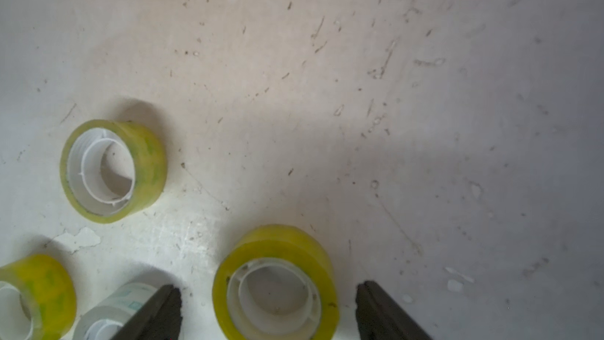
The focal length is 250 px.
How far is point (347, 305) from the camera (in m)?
0.107
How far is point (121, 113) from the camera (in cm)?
12.4
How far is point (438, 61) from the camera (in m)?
0.095
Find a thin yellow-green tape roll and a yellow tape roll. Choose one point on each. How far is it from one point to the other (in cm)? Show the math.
Thin yellow-green tape roll: pixel (274, 292), depth: about 11.4 cm
Yellow tape roll: pixel (25, 295), depth: about 12.1 cm
Offset in the image plane: about 12.2 cm
Depth offset = 12.1 - 11.4 = 0.7 cm
Straight-line distance = sqrt(offset in the image plane^2 + depth offset^2) = sqrt(12.2^2 + 0.7^2) = 12.2 cm
